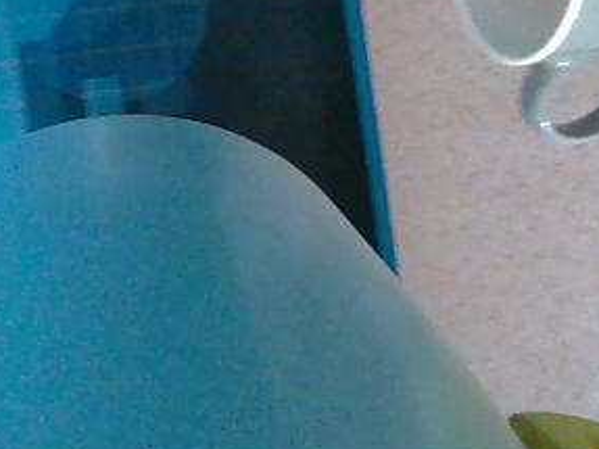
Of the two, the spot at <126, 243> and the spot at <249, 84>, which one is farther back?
the spot at <249, 84>
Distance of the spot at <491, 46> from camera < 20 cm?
no
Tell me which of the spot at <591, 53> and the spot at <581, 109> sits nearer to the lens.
the spot at <591, 53>
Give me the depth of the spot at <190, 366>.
6.9 cm
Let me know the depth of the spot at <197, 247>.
8.2 cm
